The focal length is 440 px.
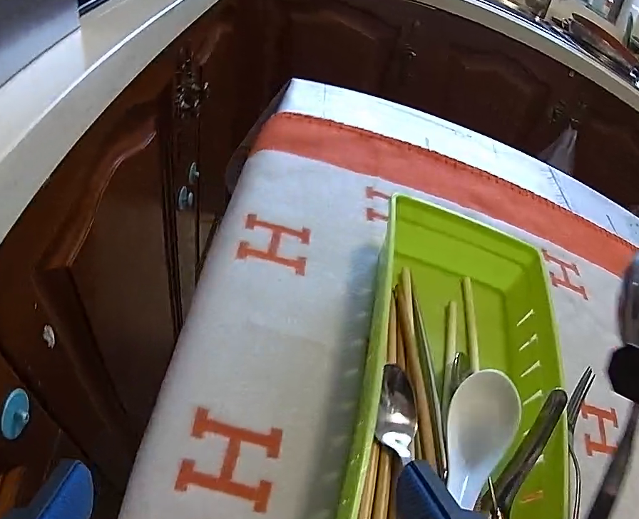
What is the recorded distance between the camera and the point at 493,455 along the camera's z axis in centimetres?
20.3

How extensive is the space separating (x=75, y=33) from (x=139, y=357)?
42.1 centimetres

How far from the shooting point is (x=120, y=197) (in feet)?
1.302

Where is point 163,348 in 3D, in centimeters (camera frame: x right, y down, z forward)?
(-24.9, 14.1, 66.2)

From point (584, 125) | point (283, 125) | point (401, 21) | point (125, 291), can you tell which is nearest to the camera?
point (283, 125)

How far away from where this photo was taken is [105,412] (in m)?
0.432

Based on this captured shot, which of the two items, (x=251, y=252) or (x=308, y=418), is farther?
(x=251, y=252)

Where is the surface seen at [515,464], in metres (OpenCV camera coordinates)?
(0.109, 0.101, 0.199)

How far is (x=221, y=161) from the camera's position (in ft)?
2.724

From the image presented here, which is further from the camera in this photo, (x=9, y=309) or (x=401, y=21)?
(x=401, y=21)

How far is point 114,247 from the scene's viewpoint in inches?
15.88

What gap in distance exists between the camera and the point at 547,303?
0.261 m

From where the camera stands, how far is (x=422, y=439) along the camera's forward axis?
8.42 inches

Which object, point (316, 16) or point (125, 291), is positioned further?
point (316, 16)

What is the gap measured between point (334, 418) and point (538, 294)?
0.164 metres

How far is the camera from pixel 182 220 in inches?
25.36

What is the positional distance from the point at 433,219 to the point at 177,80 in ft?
1.162

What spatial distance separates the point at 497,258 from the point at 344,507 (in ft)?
0.685

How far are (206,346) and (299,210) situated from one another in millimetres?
133

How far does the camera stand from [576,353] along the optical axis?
0.995 ft

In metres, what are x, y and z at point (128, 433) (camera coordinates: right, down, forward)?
(-0.257, 0.231, 0.518)

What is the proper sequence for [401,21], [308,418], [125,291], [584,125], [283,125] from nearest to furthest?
1. [308,418]
2. [283,125]
3. [125,291]
4. [401,21]
5. [584,125]

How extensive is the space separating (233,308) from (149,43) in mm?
242
